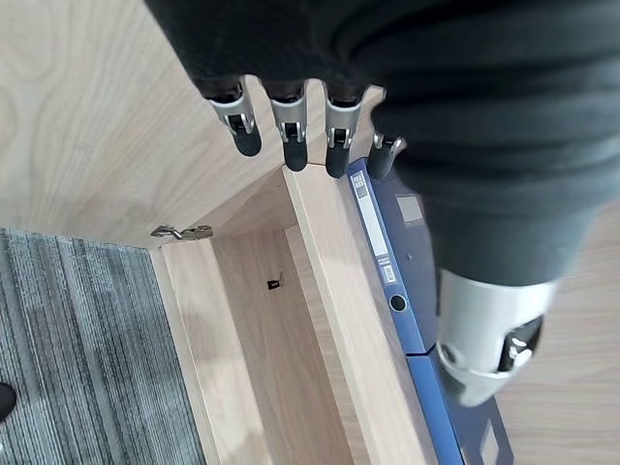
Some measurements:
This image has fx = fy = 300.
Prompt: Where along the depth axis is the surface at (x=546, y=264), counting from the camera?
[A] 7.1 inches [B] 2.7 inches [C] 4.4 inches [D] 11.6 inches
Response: B

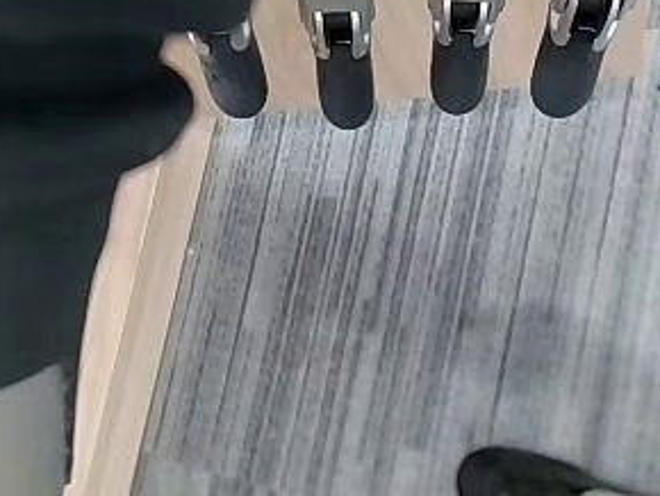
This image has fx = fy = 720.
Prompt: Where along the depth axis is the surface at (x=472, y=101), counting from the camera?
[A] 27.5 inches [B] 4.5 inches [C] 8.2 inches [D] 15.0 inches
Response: C

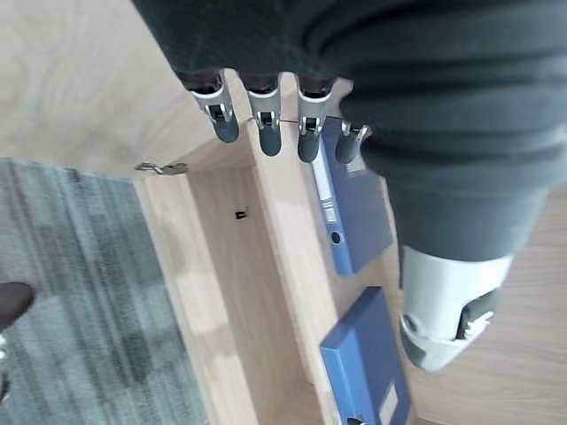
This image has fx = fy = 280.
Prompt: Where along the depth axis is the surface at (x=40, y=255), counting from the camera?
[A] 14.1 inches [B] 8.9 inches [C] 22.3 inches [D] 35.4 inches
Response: C

